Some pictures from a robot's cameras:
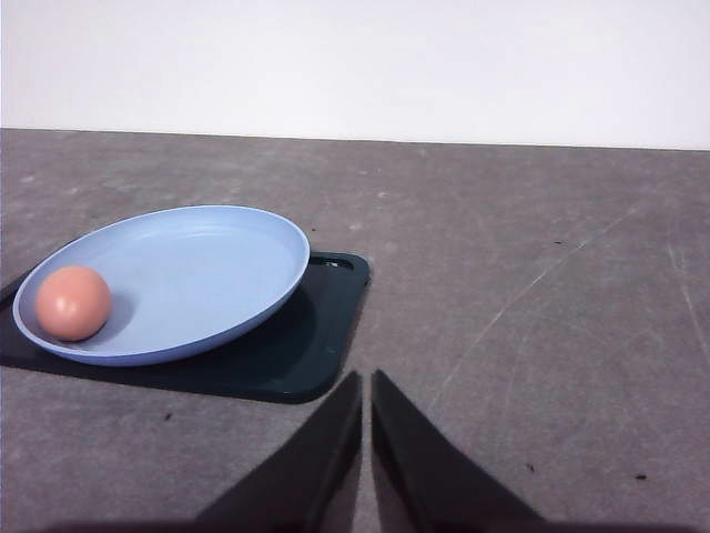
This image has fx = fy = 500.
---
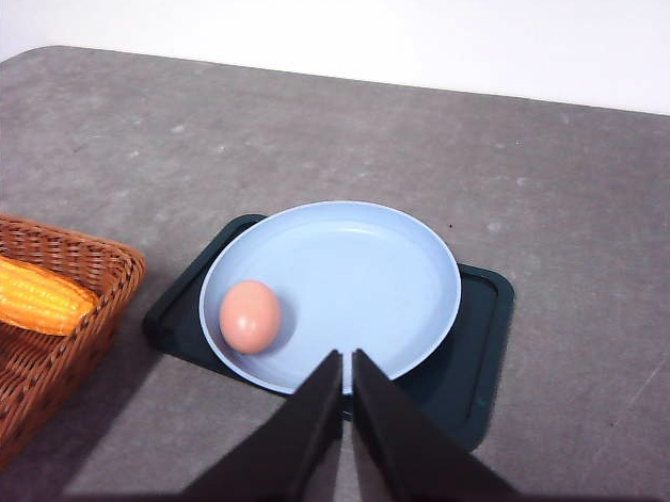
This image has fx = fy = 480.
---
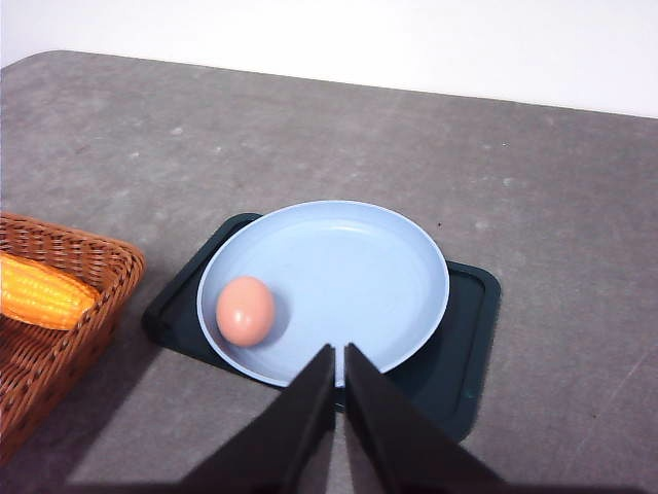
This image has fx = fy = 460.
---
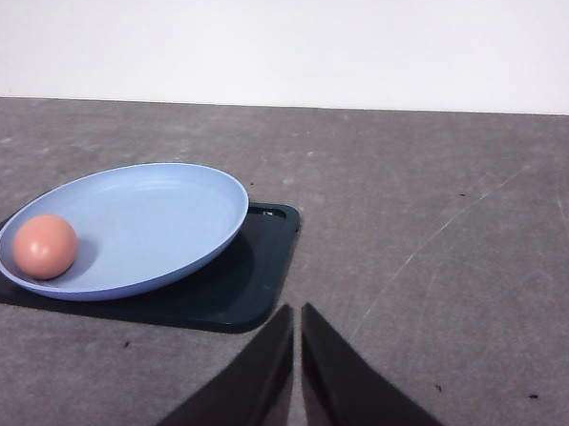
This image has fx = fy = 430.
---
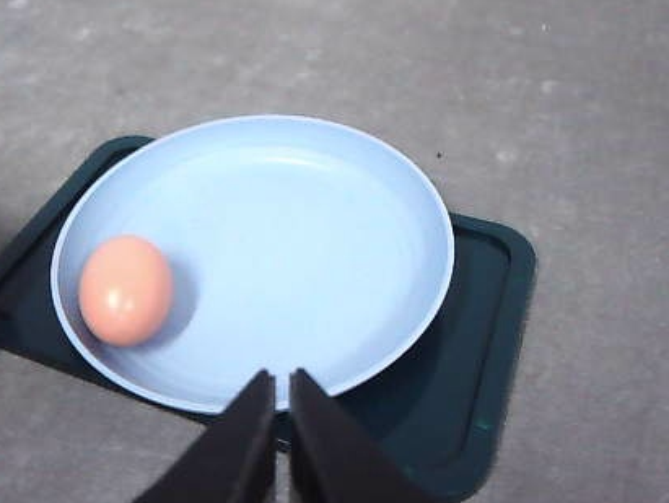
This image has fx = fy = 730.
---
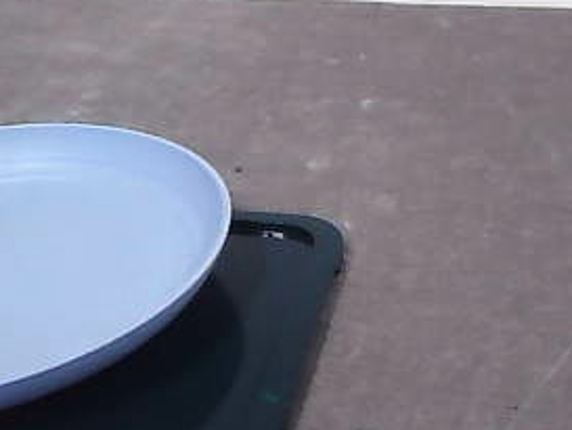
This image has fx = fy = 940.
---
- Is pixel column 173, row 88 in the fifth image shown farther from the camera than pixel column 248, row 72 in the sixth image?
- Nope.
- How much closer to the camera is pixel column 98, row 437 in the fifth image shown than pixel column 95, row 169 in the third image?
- 23.6 cm.
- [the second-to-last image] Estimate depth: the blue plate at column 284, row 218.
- Approx. 40.4 cm.
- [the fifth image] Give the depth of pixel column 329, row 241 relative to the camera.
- Approx. 39.3 cm.
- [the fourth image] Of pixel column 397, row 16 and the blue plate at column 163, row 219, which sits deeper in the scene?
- Pixel column 397, row 16.
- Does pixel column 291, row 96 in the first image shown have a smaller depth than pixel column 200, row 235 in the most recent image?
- Nope.
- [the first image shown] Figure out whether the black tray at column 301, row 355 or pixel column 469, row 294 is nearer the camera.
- The black tray at column 301, row 355.
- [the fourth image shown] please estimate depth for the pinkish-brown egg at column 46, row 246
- Approx. 31.6 cm.
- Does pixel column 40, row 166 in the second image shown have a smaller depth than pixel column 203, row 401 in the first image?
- Nope.
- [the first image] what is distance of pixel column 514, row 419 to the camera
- Approx. 27.8 cm.
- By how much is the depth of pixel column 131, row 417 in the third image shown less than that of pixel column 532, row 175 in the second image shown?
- 18.8 cm.
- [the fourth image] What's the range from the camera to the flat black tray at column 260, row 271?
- Approx. 34.0 cm.
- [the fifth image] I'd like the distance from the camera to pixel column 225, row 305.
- Approx. 36.8 cm.
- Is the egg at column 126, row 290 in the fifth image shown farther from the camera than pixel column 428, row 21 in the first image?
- Nope.
